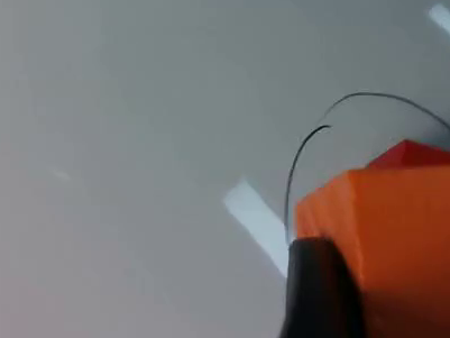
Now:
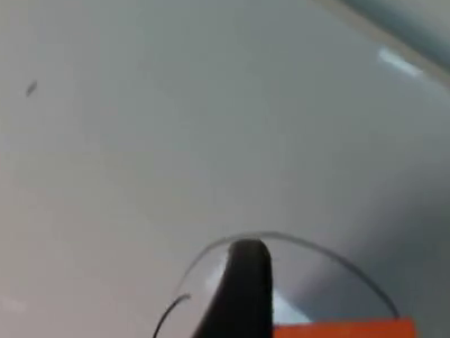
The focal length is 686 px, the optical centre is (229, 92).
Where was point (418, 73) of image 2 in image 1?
out of view
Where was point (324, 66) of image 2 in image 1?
out of view
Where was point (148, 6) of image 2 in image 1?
out of view
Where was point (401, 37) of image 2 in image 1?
out of view
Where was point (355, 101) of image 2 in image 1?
out of view
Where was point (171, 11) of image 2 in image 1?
out of view
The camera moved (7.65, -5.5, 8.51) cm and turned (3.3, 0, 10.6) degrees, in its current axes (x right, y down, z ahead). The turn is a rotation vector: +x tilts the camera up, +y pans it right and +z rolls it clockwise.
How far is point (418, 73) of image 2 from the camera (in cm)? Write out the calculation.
In image 1: out of view, so can't triangulate
Estimated depth ≈ 37.5 cm
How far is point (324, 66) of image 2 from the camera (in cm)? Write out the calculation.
In image 1: out of view, so can't triangulate
Estimated depth ≈ 37.0 cm
